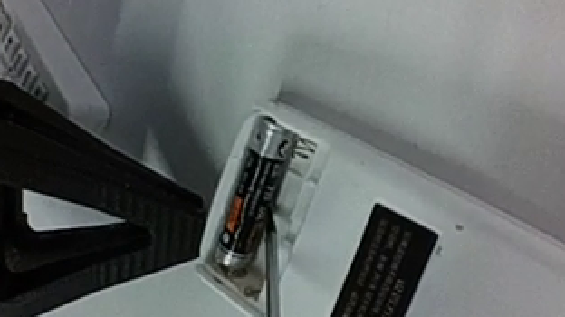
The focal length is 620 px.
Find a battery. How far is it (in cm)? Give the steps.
Pixel: (270, 144)
Edge pixels: (230, 274), (278, 124)
Apparent size = sqrt((278 - 230)^2 + (274 - 124)^2) = 157 px
Real size: about 4.3 cm
Distance from the camera = focal length * real size / apparent size = 620 * 4.3 / 157 = 17.0 cm
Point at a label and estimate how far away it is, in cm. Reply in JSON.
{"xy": [393, 249], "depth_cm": 13.4}
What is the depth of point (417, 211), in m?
0.131
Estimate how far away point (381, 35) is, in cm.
15.5
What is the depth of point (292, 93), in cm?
17.2
